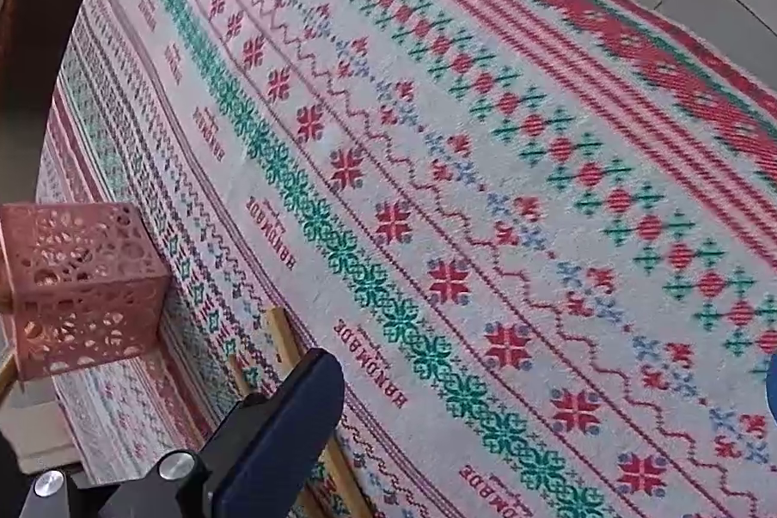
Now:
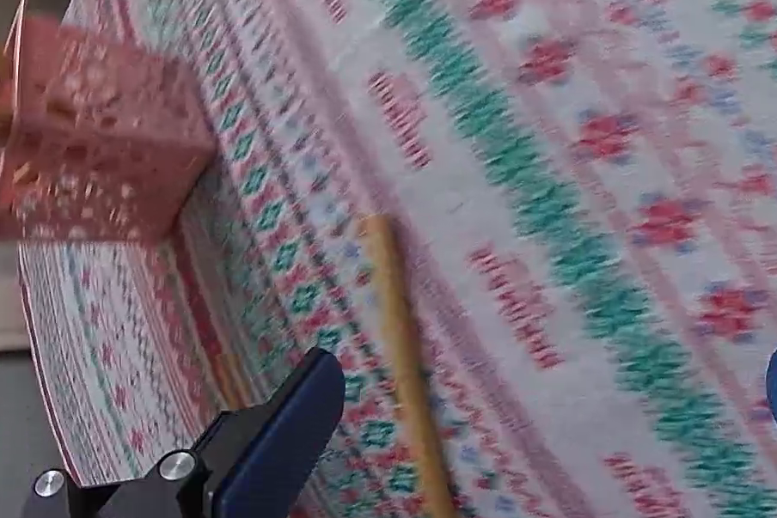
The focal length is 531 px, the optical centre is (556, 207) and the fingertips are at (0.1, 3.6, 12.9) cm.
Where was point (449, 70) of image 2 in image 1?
[291, 188]
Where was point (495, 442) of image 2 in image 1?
[385, 467]
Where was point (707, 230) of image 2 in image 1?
[475, 283]
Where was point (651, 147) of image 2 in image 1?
[423, 224]
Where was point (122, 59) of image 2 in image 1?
[84, 219]
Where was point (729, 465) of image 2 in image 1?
[549, 469]
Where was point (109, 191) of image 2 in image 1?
[100, 324]
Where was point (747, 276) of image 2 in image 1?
[515, 314]
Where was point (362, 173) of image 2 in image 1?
[259, 279]
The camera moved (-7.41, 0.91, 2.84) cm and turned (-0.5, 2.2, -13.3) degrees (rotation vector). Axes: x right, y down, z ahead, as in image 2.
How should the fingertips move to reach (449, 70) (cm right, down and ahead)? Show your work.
Match in image 1: (291, 188)
Lens distortion: too large to triangulate
Depth ≈ 16.0 cm
Right of the camera ≈ -3.4 cm
Down from the camera ≈ -4.3 cm
Offset = (right, down, depth) − fingertips = (-3.4, -4.3, 16.0) − (0.1, 3.6, 12.9) = (-3.5, -7.9, 3.1) cm
Between the fingers? no
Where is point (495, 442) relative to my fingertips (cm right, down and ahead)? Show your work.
Match in image 1: (385, 467)
Lens distortion: too large to triangulate
Depth ≈ 14.6 cm
Right of the camera ≈ -1.8 cm
Down from the camera ≈ 7.0 cm
Offset = (right, down, depth) − fingertips = (-1.8, 7.0, 14.6) − (0.1, 3.6, 12.9) = (-1.9, 3.4, 1.7) cm
Between the fingers? no
